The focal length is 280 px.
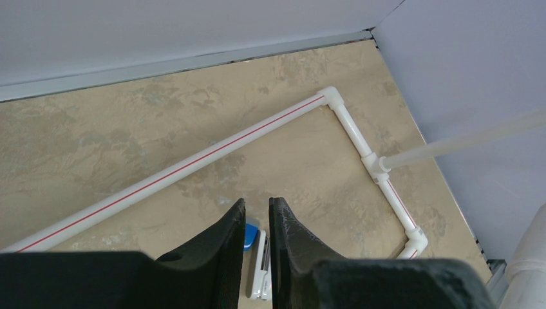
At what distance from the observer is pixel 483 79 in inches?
25.12

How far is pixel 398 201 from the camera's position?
1.987 ft

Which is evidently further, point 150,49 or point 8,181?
point 150,49

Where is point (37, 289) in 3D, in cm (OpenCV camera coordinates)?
(-2.7, 1.5, 3.1)

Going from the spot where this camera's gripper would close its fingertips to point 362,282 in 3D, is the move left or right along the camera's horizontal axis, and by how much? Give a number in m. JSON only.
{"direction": "right", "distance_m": 0.018}

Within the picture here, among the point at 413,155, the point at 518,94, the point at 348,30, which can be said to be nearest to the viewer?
the point at 413,155

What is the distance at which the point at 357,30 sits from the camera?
30.27 inches

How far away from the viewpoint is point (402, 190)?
0.65 m

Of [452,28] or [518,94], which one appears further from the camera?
[452,28]

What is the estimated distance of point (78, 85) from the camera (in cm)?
41.2

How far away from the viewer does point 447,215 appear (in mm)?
701

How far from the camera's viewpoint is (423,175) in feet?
2.30

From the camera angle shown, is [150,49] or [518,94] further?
[518,94]

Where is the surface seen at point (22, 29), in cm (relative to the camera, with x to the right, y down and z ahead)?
(-29.5, -14.7, 31.8)

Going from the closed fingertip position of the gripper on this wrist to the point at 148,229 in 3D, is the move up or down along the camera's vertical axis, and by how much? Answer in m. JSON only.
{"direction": "down", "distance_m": 0.079}

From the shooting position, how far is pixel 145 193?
400mm

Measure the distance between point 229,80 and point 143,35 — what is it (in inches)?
6.41

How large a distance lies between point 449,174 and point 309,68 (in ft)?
1.65

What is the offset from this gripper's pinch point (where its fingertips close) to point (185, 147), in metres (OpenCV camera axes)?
(-0.143, -0.041, 0.307)

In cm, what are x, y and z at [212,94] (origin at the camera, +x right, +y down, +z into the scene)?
(-11.8, -11.3, 50.3)

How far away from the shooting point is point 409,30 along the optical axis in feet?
2.41

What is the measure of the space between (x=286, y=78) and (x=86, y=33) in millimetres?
357

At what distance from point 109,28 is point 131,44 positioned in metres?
0.05

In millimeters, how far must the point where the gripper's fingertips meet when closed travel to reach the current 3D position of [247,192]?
337

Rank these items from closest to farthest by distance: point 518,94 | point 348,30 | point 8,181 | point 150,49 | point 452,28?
1. point 8,181
2. point 150,49
3. point 518,94
4. point 452,28
5. point 348,30

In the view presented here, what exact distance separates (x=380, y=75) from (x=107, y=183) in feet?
2.22

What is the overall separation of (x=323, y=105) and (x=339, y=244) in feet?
0.96
